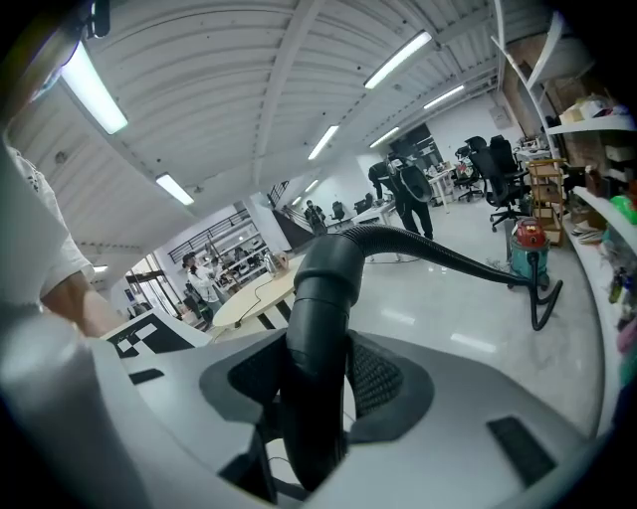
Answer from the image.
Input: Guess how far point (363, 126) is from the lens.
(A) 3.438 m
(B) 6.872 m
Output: (A)
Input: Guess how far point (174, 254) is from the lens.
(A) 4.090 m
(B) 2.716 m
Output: (A)
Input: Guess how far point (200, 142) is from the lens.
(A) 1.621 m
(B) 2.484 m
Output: (A)
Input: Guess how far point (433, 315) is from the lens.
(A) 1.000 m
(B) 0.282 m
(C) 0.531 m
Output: (A)
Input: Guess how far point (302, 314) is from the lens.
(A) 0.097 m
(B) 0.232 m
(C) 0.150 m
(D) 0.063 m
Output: (A)
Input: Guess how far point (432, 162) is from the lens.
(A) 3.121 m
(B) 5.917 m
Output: (A)
